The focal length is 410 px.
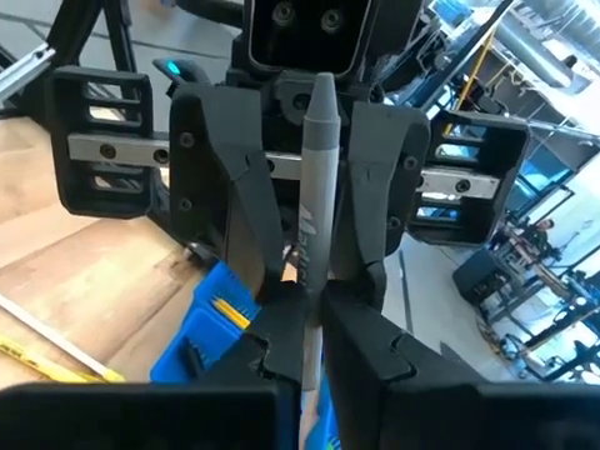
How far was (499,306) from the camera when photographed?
4616 mm

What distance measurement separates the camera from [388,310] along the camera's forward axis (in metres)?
3.176

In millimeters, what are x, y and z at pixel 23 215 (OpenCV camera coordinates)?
(-307, -10, 430)

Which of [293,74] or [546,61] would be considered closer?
[293,74]

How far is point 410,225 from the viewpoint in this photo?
0.186m

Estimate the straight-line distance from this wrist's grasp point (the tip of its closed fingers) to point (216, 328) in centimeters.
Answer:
34.8

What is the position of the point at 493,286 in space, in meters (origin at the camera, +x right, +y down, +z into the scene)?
(2.161, 0.697, 4.672)

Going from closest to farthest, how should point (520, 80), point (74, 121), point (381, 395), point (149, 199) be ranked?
point (381, 395), point (74, 121), point (149, 199), point (520, 80)

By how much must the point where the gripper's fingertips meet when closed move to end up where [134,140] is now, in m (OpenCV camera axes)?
(-0.067, -0.051, 0.041)

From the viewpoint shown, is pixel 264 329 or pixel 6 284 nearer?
pixel 264 329

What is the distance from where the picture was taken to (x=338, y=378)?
0.088 m

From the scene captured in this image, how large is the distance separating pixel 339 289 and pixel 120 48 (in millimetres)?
538

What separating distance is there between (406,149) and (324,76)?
0.069 m

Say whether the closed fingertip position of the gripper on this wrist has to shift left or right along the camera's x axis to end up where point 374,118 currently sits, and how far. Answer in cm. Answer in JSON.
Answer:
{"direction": "right", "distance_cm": 2.1}

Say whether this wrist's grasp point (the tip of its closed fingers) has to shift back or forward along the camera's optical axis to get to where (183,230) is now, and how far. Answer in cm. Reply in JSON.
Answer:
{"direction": "forward", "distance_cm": 4.0}

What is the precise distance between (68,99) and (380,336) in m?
0.138

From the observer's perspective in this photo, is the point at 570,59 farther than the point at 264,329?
Yes

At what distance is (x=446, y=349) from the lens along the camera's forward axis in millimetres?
3348

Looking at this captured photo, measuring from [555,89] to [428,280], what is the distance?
2.549 meters

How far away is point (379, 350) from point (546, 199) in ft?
18.208

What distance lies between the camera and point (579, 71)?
4479mm

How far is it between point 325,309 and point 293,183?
0.081 metres

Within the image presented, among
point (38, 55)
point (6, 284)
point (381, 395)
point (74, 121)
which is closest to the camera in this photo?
point (381, 395)

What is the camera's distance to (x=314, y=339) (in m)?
0.105

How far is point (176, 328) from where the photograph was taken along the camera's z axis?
18.24 inches

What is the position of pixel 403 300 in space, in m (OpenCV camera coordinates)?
(0.870, 0.644, 3.502)

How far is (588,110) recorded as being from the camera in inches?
178.23
